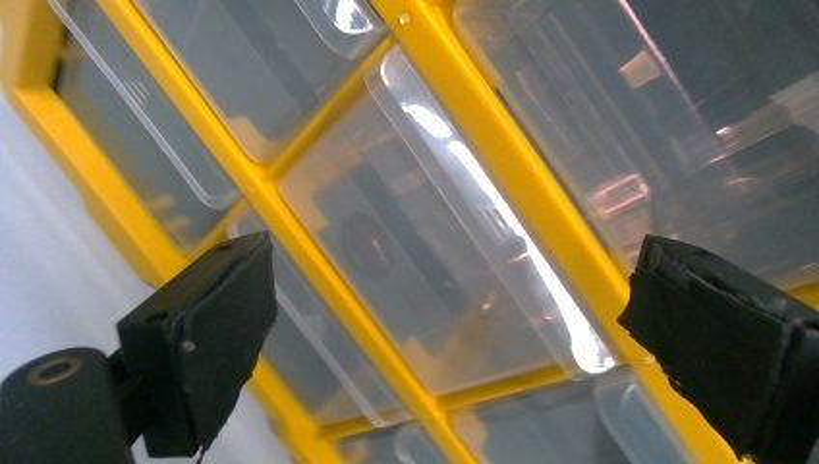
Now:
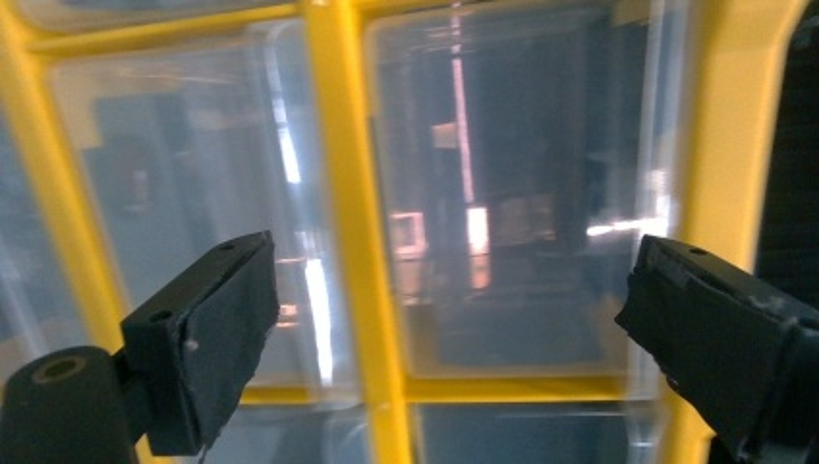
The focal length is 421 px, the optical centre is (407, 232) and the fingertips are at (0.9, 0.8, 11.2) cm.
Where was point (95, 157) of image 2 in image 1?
[329, 235]
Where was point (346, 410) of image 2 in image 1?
[606, 375]
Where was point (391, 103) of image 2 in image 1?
[506, 64]
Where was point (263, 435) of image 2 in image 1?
[552, 420]
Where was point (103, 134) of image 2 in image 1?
[328, 217]
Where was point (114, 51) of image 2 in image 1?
[305, 150]
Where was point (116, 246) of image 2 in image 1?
[371, 298]
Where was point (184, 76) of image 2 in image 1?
[361, 146]
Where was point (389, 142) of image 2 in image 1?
[527, 106]
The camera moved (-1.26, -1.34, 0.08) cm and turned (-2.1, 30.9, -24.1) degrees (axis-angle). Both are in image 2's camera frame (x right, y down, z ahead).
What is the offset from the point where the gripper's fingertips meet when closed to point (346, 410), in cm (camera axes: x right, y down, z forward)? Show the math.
Same point in image 1: (606, 375)
Lens distortion: small
Without the rotation = (606, 375) rotated by (2.1, -30.9, 24.1) degrees = (305, 368)
Shift in y = 368 − 410 = -42 px
Pixels from centre = 368 − 232 = 136 px
Depth = (focal length × move down − pixels from centre × move ahead) ÷ shift = (421 × (-1.34) − 136 × 0.08) ÷ (-42) = (-564.14 − 10.88) ÷ (-42) = -575.02 ÷ (-42) = 13.7 cm
Right of the camera = (x − centre x) × depth ÷ focal length = (346 − 407) × 13.7 ÷ 421 = -2.0 cm
Down from the camera = (y − centre y) × depth ÷ focal length = (410 − 232) × 13.7 ÷ 421 = 5.8 cm
From the fingertips = (right, down, depth) − fingertips = (-2.0, 5.8, 13.7) − (0.9, 0.8, 11.2) = (-2.9, 5.0, 2.5) cm
Between the fingers? no
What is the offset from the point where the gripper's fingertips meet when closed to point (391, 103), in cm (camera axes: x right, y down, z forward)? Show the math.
Same point in image 1: (506, 64)
Lens distortion: small
Without the rotation = (506, 64) rotated by (2.1, -30.9, 24.1) degrees = (345, 57)
Shift in x = 345 − 391 = -46 px
Pixels from centre = 345 − 407 = -62 px
Depth = (focal length × move right − pixels from centre × move ahead) ÷ shift = (421 × (-1.26) − (-62) × 0.08) ÷ (-46) = (-530.46 − (-4.96)) ÷ (-46) = -525.5 ÷ (-46) = 11.4 cm
Right of the camera = (x − centre x) × depth ÷ focal length = (391 − 407) × 11.4 ÷ 421 = -0.4 cm
Down from the camera = (y − centre y) × depth ÷ focal length = (103 − 232) × 11.4 ÷ 421 = -3.5 cm
From the fingertips = (right, down, depth) − fingertips = (-0.4, -3.5, 11.4) − (0.9, 0.8, 11.2) = (-1.3, -4.3, 0.2) cm
Between the fingers? no
